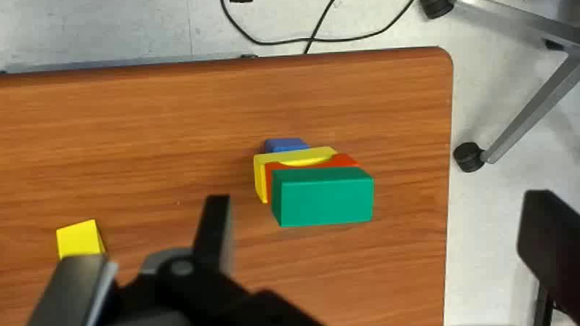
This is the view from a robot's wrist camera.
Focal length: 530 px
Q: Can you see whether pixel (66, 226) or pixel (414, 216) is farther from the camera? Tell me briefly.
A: Between pixel (414, 216) and pixel (66, 226), the one that lies farther from the camera is pixel (414, 216).
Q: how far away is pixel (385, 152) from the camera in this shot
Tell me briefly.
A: Measured from the camera, pixel (385, 152) is 18.0 inches away.
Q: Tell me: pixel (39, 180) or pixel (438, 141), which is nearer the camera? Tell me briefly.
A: Looking at pixel (39, 180) and pixel (438, 141), the camera sits closer to pixel (39, 180).
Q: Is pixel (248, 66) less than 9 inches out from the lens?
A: no
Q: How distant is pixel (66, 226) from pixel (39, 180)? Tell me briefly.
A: The vector from pixel (39, 180) to pixel (66, 226) has a length of 1.6 inches.
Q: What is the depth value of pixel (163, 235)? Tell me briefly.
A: Relative to the camera, pixel (163, 235) sits at a depth of 16.9 inches.
